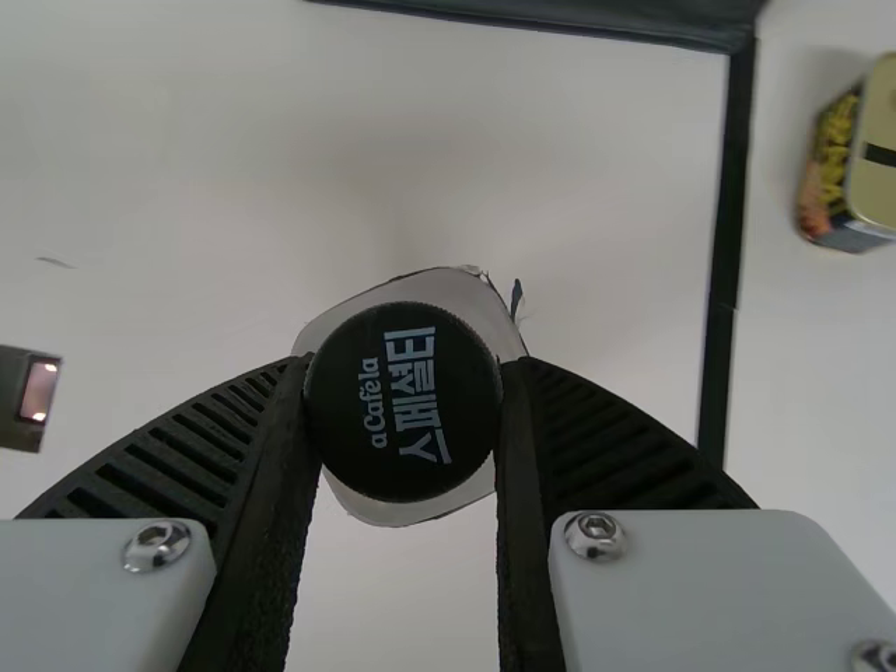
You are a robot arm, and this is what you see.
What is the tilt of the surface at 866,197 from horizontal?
2 degrees
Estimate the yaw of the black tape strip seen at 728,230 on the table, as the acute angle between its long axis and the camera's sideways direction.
81 degrees
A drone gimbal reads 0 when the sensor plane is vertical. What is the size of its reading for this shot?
83 degrees
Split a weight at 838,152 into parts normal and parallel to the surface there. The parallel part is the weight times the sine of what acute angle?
88 degrees
